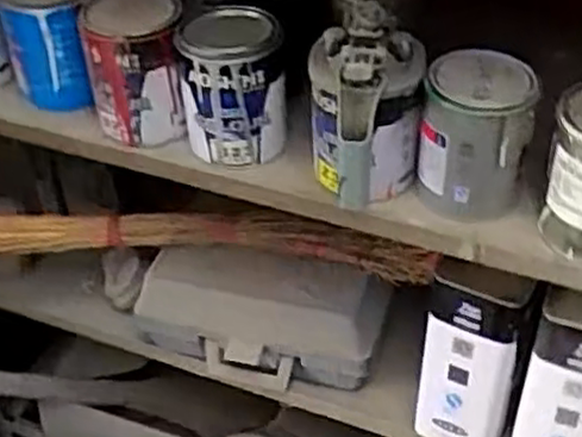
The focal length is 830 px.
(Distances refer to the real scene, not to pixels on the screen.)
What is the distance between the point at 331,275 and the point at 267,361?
13.7cm

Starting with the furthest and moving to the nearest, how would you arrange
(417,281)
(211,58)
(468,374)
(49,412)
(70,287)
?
(49,412) → (70,287) → (417,281) → (468,374) → (211,58)

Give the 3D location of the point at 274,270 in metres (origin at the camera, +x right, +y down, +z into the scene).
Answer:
(-0.021, 0.066, 1.045)

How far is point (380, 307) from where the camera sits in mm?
1018

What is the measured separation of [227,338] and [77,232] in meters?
0.23

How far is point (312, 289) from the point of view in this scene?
1032mm

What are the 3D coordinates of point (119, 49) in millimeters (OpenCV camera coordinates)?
(-159, -158, 794)

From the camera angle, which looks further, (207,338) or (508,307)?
(207,338)

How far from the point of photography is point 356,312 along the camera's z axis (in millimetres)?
1018

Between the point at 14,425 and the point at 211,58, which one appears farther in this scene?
the point at 14,425

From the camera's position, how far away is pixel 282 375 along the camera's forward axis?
1066mm

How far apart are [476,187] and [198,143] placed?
28.3 centimetres

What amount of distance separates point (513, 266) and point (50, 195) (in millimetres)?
703

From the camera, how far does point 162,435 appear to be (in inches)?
51.79

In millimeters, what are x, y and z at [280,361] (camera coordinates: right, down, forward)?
(-13, 182, 1051)

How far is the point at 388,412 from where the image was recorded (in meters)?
1.04

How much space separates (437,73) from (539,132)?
10.7 centimetres

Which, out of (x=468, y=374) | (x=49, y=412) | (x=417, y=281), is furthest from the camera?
(x=49, y=412)

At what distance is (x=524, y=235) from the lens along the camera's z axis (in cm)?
76.5

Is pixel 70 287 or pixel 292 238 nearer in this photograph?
pixel 292 238

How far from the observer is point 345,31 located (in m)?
0.71

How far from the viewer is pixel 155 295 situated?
1061 millimetres

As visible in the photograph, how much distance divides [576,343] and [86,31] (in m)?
0.57
